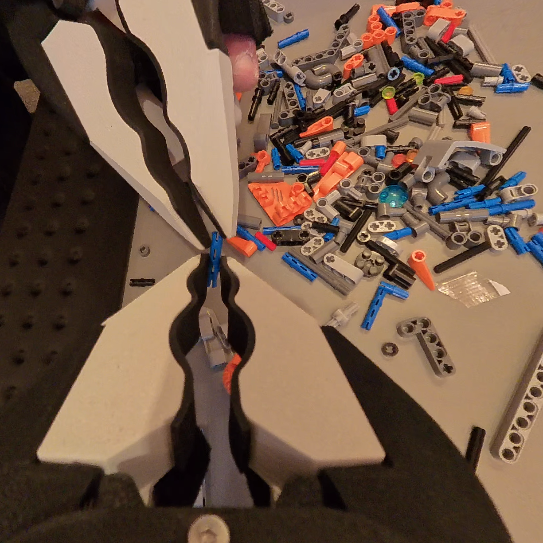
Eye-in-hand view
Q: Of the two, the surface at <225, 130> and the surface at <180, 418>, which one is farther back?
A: the surface at <225, 130>
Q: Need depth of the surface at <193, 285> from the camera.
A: 0.113 metres
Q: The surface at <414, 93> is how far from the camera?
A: 0.265 metres
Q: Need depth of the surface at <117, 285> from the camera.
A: 0.219 metres
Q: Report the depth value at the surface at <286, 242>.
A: 0.228 metres
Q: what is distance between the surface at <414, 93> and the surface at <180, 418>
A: 0.270 metres
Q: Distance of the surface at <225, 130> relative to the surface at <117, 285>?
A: 0.135 metres
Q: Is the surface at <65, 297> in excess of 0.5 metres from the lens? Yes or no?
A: no
